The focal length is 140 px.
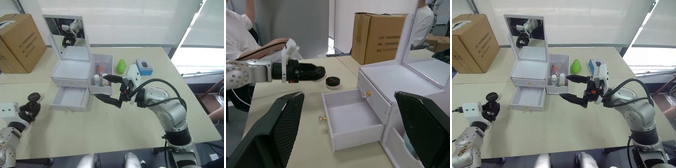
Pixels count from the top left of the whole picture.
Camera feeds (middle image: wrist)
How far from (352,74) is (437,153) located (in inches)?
21.08

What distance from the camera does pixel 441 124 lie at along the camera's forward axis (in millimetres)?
61

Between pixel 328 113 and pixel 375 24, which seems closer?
pixel 328 113

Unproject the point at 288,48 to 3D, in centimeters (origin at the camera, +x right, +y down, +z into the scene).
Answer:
(-12.5, -8.3, 34.0)

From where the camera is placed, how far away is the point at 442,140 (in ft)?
0.197

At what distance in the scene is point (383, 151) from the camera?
0.914ft

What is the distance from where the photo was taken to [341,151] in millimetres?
278

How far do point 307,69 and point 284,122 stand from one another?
0.302 meters

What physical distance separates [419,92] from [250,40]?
0.993 meters

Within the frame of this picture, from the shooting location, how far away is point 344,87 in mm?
491

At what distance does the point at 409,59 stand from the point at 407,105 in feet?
1.037

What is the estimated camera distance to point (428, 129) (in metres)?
0.068

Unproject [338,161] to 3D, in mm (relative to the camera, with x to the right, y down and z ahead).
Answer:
(-1, 151, 260)

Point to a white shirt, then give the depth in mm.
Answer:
[238, 33], 810 mm

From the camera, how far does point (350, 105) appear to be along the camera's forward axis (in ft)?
1.247

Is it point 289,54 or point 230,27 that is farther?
point 230,27

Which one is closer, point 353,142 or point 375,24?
point 353,142

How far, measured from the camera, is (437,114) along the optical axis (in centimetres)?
6.6
